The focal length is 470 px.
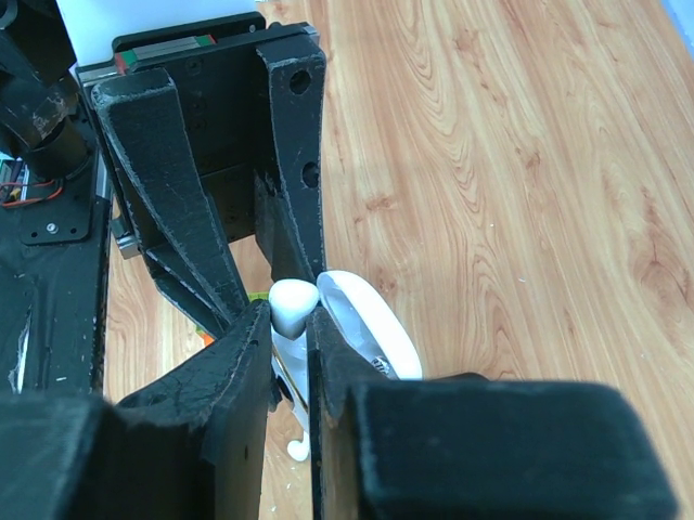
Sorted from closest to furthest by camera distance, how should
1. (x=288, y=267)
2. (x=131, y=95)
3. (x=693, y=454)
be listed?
(x=131, y=95) < (x=288, y=267) < (x=693, y=454)

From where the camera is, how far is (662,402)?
0.443 metres

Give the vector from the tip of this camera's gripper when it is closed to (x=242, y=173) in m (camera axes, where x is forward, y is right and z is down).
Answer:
(0.032, -0.023, -0.051)

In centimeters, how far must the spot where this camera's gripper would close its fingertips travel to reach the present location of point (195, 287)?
4.6

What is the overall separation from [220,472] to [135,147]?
0.325 feet

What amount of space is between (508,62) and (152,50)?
0.558 meters

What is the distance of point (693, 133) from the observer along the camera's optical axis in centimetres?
56.8

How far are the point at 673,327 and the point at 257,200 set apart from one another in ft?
1.504

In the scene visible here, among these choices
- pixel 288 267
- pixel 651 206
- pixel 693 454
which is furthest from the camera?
pixel 651 206

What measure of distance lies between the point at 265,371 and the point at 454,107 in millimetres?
506

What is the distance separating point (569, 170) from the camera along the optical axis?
53.5 cm

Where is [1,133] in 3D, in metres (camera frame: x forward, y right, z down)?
(0.367, -0.293, -0.107)

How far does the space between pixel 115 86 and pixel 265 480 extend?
358 mm

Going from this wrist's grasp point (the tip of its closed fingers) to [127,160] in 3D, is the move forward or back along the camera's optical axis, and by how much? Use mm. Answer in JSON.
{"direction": "back", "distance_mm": 20}

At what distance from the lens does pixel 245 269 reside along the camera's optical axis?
46.0 centimetres

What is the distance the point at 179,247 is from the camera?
146 millimetres

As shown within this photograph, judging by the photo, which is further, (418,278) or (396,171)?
(396,171)

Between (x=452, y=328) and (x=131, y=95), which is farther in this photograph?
(x=452, y=328)

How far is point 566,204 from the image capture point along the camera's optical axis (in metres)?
0.518

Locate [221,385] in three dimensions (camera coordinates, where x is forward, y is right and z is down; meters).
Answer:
(0.082, -0.023, 0.023)

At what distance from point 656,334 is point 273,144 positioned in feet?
1.514

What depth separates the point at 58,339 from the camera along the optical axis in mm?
417

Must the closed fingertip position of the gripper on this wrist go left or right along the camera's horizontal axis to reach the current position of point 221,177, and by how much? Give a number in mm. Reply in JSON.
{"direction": "left", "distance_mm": 30}

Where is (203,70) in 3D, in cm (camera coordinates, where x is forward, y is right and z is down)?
(13.8, -4.4, -5.8)

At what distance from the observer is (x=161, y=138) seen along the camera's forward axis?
0.425 feet

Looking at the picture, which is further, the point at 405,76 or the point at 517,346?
the point at 405,76

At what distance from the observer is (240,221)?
0.200 m
